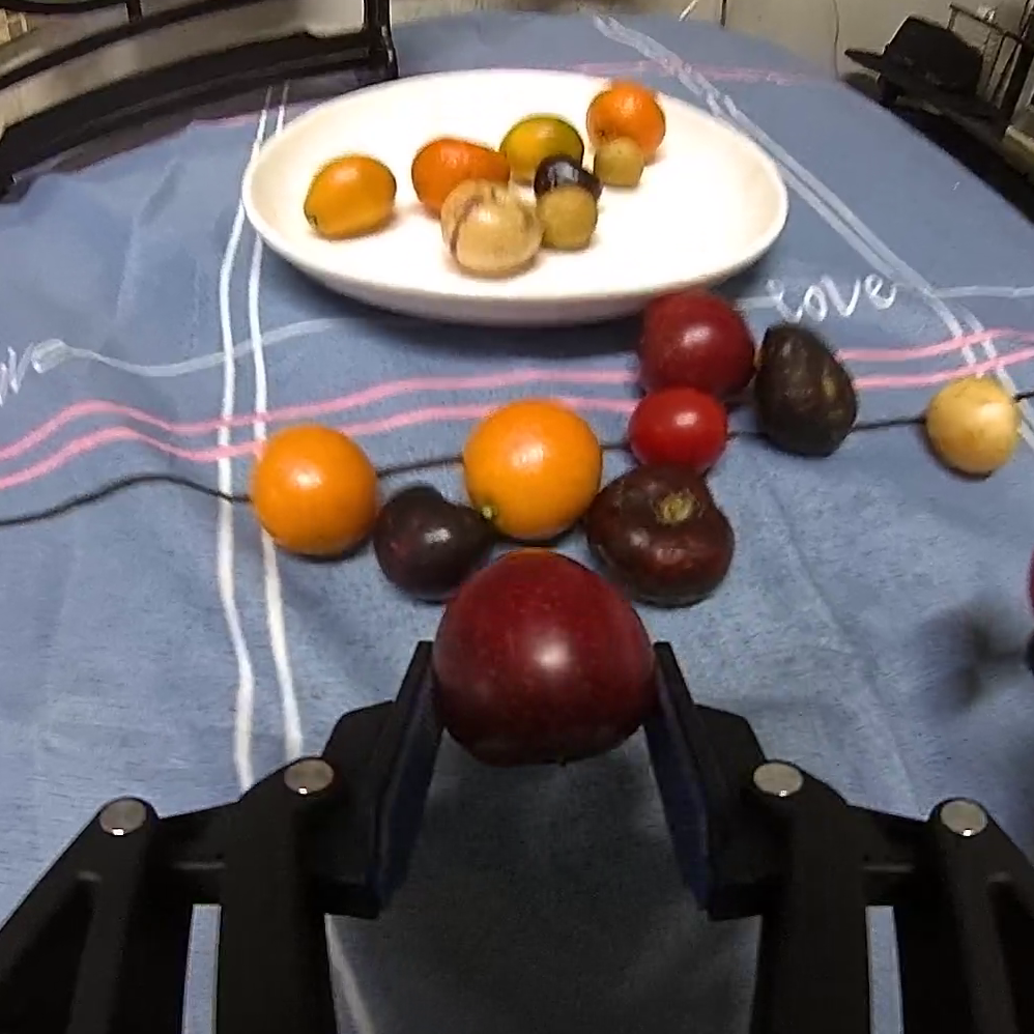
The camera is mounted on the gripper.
Prompt: If someone denied that the dark red plum is nearer the camera than the yellow fruit near 972,424, would they be wrong or right? Answer in JSON.
Response: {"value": "wrong"}

Prompt: Does nudging the yellow fruit near 972,424 toward the right edge of the picture mean closing in on the dark red plum sideways? Answer in JSON.
Response: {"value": "no"}

Prompt: With y pointing up, when moving the mouse from the small tomato near 679,429 to the dark red plum, is the vertical offset negative or positive? Answer in JSON.
Response: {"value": "negative"}

Prompt: To drag the small tomato near 679,429 toward the middle of the image, which side of it do you hold, left or right? Answer in JSON.
Response: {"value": "left"}

Prompt: If the gripper is at the image centre, which way, left or right, must it move in the image to reach the yellow fruit near 972,424? Answer in JSON.
Response: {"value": "right"}

